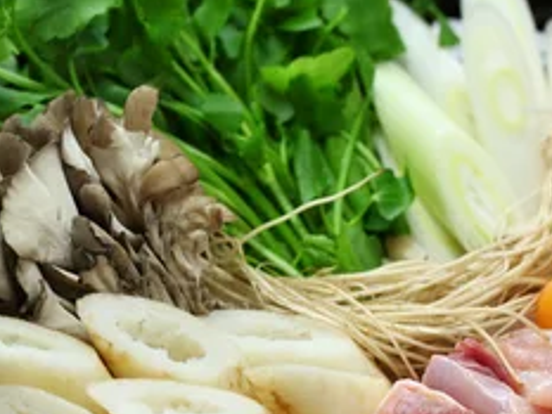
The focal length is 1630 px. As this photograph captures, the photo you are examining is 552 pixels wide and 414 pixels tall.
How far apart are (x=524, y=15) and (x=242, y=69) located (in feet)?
1.29

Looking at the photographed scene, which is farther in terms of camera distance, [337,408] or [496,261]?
[496,261]

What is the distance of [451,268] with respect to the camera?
195 cm

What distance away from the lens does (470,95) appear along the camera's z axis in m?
2.14

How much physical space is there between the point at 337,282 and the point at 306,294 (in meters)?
0.04

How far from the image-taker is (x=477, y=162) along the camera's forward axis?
6.78 feet

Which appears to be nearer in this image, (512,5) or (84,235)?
(84,235)

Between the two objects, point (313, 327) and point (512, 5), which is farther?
point (512, 5)

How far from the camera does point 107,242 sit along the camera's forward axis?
1.63 m

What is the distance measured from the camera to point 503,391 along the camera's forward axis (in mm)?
1630

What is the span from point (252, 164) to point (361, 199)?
15cm

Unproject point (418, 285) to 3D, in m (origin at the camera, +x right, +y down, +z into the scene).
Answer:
(0.17, 0.09, 1.93)

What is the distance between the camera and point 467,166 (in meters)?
2.06

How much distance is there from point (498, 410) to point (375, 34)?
645mm

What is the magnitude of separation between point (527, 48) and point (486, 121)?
0.36 ft

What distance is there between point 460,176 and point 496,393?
480 mm

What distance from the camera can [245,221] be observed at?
1950mm

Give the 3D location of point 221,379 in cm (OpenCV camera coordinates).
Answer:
(-5, 17, 157)

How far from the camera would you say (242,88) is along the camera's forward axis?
79.1 inches

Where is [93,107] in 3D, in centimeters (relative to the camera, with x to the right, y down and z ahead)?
(-19, -10, 165)

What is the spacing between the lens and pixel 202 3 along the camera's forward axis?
1979mm
